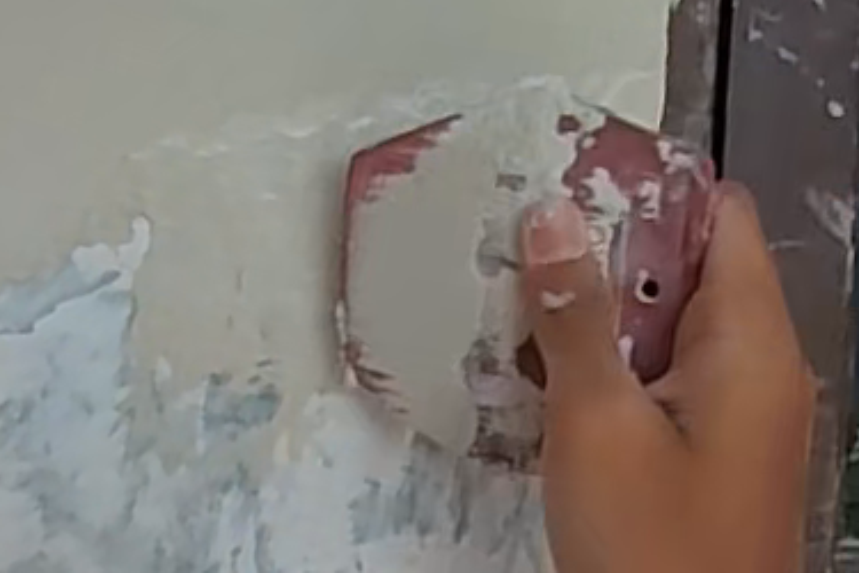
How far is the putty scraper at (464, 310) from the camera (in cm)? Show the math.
Endpoints: (534, 87), (534, 471)
Physical span ≈ 10.1 cm
Span in pixels = 471 - 87 = 384 px
Focal length ≈ 1270 px
Distance from the camera = focal length × physical span / span in pixels = 1270 × 10.1 / 384 = 33.4 cm
